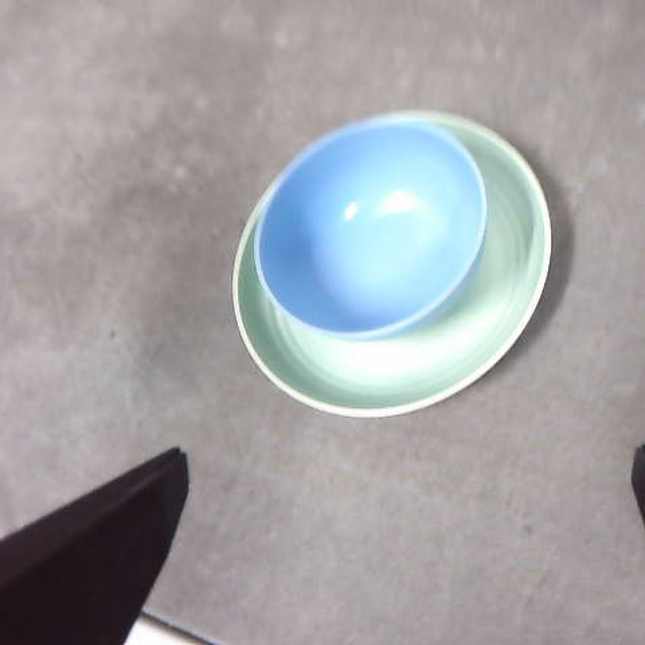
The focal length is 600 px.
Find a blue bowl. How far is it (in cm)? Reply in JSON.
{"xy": [370, 231], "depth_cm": 40.0}
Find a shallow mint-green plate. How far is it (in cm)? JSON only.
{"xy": [394, 375], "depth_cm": 36.1}
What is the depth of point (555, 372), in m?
0.335
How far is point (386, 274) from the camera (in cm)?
38.6
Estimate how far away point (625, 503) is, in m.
0.302
